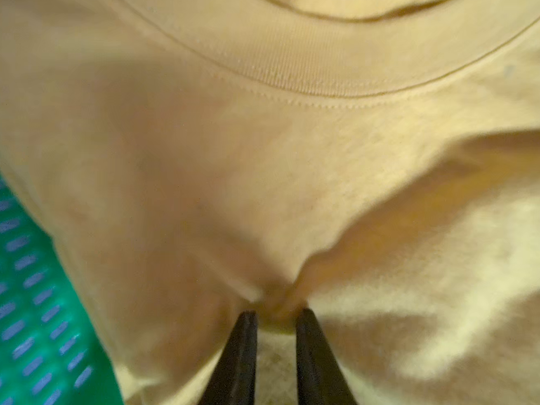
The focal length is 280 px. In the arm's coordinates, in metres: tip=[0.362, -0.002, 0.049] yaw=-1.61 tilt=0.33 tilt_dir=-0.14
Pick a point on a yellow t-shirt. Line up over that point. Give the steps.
Yellow t-shirt: at (360, 119)
Spot straight below the gripper: (276, 320)
Offset right in the image: about 0.028 m
Offset up in the image: about 0.065 m
Image right, in the arm's axes = (cos(yaw), sin(yaw)) = (cos(-1.61), sin(-1.61)) = (-0.039, -0.999)
Image up, in the arm's axes = (-sin(yaw), cos(yaw)) = (0.999, -0.039)
Move = offset right * image right + offset up * image up = 0.028 * (-0.039, -0.999) + 0.065 * (0.999, -0.039) = (0.064, -0.031) m
Goal = tip + move = (0.362, -0.002) + (0.064, -0.031) = (0.426, -0.033) m
Length of the move = sqrt(0.064^2 + (-0.031)^2) = 0.071 m
Lined up before the move (within 0.02 m)? 0.071 >= 0.02, so no
